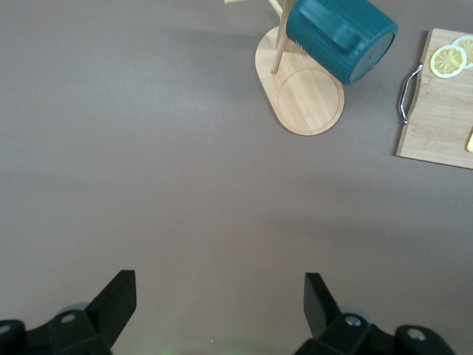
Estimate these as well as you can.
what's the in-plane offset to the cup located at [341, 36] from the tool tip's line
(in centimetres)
You'd go 10.8 cm to the right and 18.9 cm up.
